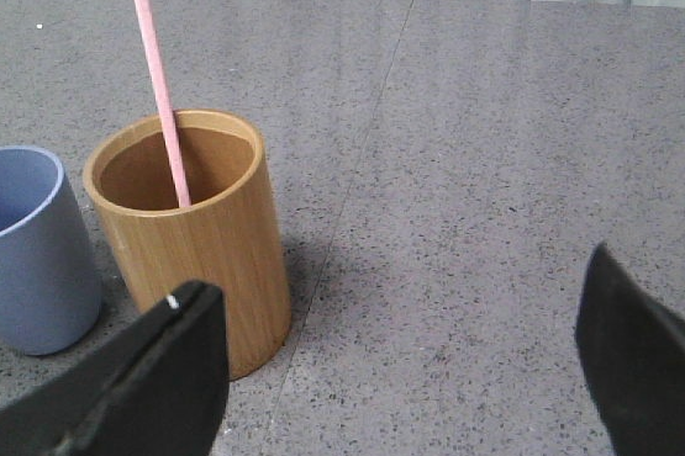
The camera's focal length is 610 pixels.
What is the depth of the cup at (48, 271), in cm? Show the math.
Actual span ≈ 11.7 cm
Edge pixels: (48, 150), (48, 353)
Apparent span = 353 - 150 = 203 px
Distance = focal length × actual span / apparent span = 610 × 11.7 / 203 = 35.2 cm
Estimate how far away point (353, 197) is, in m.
0.457
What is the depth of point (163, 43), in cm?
65.3
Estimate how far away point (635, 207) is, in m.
0.441
